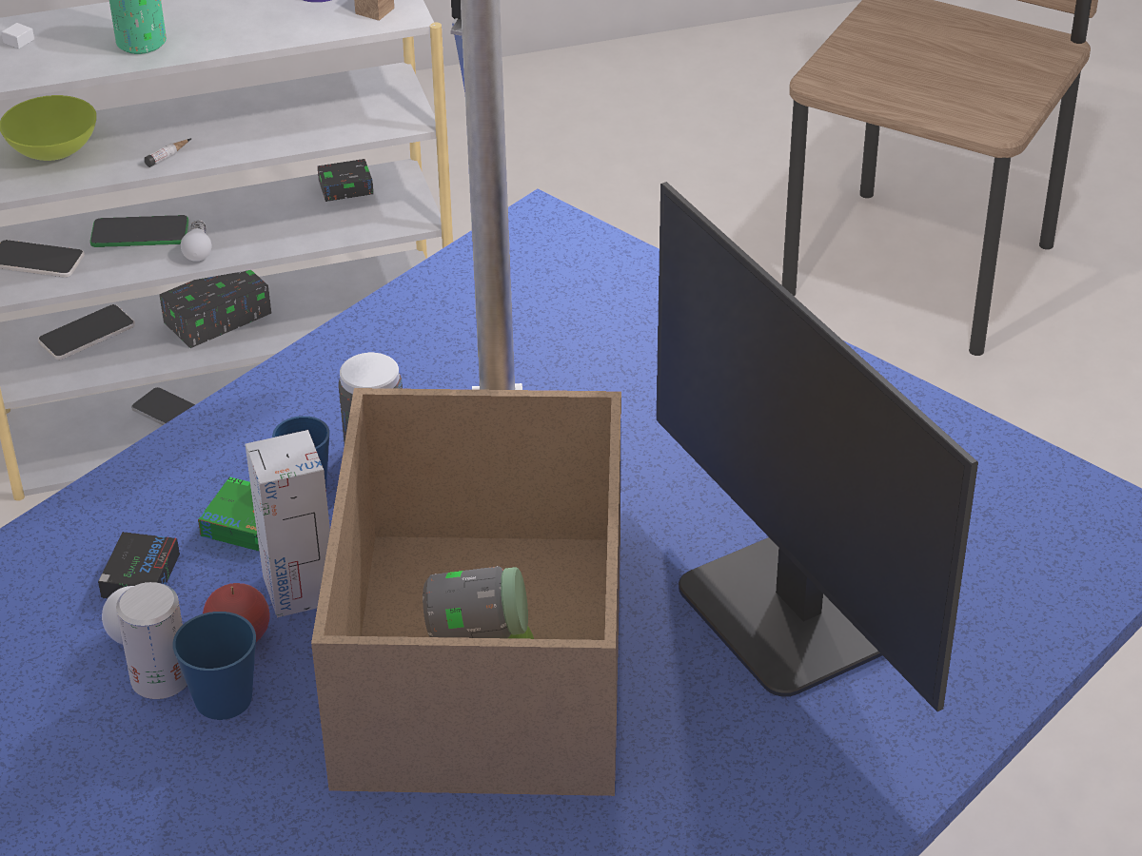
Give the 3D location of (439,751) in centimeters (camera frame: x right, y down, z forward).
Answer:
(-13.6, 33.4, 231.3)

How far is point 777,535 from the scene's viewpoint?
8.174ft

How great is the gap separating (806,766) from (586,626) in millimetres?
311

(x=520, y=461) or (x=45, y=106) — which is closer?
(x=520, y=461)

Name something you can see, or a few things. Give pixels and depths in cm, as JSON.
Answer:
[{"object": "jar", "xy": [476, 603], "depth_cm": 235.9}, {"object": "monitor", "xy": [806, 476], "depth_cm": 238.3}]

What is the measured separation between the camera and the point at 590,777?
2.332 m

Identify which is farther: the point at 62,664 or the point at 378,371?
the point at 378,371

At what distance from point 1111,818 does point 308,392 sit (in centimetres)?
135.6

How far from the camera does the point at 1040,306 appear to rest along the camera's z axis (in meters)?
4.251

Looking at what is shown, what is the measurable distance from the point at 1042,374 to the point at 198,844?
7.353 feet

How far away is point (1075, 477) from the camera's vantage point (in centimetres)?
272.6

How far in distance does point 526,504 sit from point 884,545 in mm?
495

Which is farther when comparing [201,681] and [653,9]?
[653,9]

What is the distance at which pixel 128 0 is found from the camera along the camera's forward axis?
3.393m

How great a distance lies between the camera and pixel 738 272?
2.365 m

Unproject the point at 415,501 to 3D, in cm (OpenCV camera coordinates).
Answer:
(-18.1, 8.6, 261.5)

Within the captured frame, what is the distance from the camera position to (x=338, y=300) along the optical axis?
394.3 cm

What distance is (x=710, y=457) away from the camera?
101.28 inches
